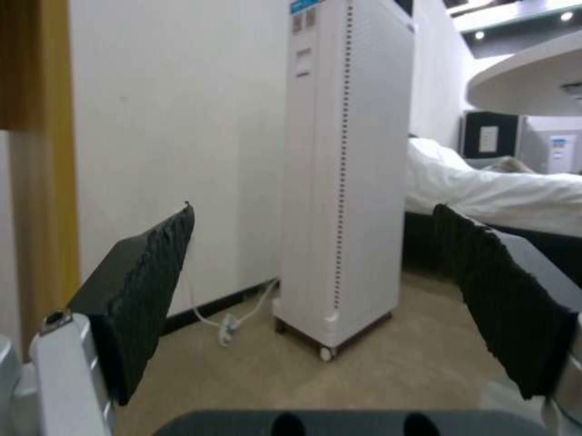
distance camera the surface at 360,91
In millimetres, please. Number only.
1033
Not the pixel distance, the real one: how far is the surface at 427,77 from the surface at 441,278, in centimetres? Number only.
209
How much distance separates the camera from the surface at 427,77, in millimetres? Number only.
3322
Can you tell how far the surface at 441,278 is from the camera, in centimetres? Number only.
197
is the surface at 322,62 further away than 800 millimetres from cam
yes
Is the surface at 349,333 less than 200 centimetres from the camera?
yes
